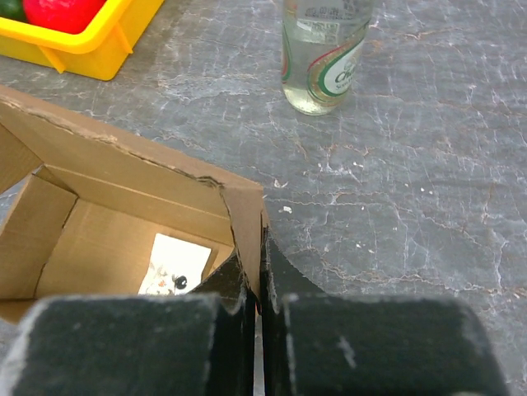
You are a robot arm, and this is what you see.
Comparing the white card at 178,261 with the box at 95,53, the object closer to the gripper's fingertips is the white card.
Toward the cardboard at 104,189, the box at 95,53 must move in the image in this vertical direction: down.
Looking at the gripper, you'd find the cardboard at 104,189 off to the left in this shot.
